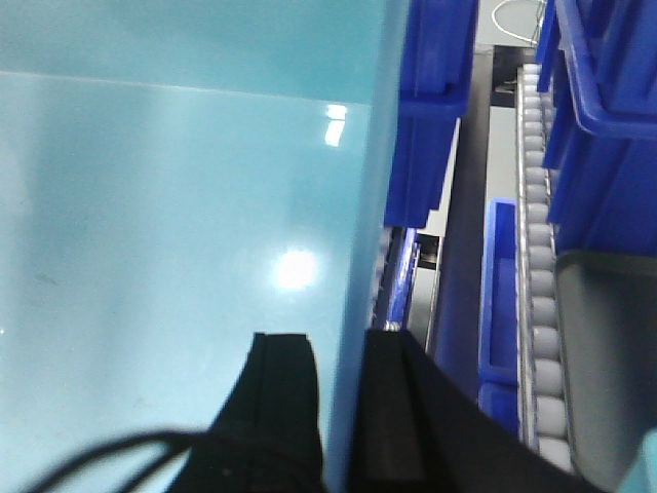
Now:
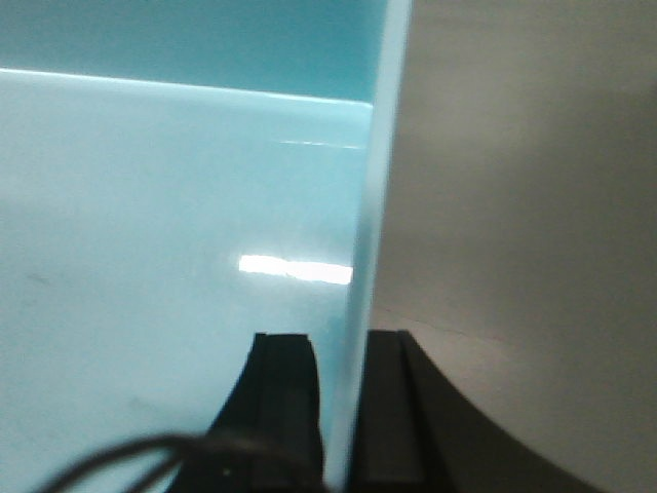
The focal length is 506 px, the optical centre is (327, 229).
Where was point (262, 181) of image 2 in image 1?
[259, 161]
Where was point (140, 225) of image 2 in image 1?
[147, 202]
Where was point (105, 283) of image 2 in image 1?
[115, 256]
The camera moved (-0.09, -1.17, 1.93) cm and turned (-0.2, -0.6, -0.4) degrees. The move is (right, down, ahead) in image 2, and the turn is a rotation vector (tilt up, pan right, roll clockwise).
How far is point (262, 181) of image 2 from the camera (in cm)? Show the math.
Match in image 1: (259, 161)
Lens distortion: small
Without the rotation = (259, 161) rotated by (0.2, 0.6, 0.4) degrees = (265, 159)
Disparity in y = 159 - 181 = -22 px
Pixels from centre = 159 - 229 = -70 px
Depth = (focal length * move down - pixels from centre * move ahead) / disparity = (506 * (-1.17) - (-70) * 1.93) / (-22) = (-592.02 - (-135.1)) / (-22) = -456.92 / (-22) = 20.8 cm
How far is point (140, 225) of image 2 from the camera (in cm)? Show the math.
Match in image 1: (147, 202)
Lens distortion: small
Without the rotation = (147, 202) rotated by (0.2, 0.6, 0.4) degrees = (153, 199)
Disparity in y = 199 - 225 = -26 px
Pixels from centre = 199 - 229 = -30 px
Depth = (focal length * move down - pixels from centre * move ahead) / disparity = (506 * (-1.17) - (-30) * 1.93) / (-26) = (-592.02 - (-57.9)) / (-26) = -534.12 / (-26) = 20.5 cm
